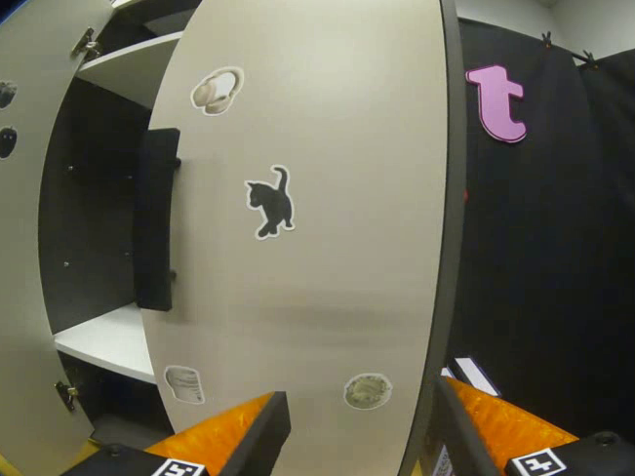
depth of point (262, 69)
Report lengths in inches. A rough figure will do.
9

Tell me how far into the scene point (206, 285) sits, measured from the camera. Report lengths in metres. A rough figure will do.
0.25

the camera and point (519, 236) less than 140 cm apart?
yes

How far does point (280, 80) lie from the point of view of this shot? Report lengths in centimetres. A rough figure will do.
24

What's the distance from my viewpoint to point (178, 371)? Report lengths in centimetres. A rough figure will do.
26

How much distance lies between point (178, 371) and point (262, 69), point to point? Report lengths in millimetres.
334

